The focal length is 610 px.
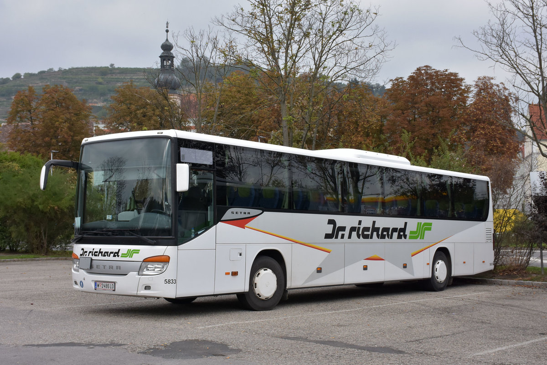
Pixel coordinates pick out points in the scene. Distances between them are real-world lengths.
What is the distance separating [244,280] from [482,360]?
493 centimetres

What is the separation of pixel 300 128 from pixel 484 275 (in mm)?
8909

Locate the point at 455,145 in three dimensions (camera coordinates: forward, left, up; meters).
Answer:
(45.84, -13.55, 2.79)

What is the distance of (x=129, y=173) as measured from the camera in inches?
412

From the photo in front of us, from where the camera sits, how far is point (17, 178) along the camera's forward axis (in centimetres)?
2803

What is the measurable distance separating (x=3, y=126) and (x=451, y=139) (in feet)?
153

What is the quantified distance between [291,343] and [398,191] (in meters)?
8.20

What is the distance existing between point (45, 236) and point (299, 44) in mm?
15319

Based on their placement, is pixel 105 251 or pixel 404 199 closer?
pixel 105 251

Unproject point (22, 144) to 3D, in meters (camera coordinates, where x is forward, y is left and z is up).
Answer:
(58.03, 23.73, 3.61)

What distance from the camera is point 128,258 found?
1008cm

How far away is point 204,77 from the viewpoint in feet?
88.6

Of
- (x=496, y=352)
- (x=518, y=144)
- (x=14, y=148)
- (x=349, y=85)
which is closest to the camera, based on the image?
(x=496, y=352)

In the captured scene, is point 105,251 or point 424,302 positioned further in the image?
point 424,302

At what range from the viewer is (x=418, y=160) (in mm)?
25438

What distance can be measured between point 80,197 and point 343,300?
21.6 feet

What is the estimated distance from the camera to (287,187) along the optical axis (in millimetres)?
12328

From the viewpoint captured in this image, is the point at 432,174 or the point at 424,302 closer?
the point at 424,302

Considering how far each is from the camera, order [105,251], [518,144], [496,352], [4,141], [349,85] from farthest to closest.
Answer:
[4,141] > [518,144] > [349,85] > [105,251] > [496,352]

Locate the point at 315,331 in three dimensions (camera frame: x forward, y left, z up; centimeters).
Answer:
(930, -64, -225)

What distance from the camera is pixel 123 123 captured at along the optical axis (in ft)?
212

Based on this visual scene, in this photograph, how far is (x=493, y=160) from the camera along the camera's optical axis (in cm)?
2756

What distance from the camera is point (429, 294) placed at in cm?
1622
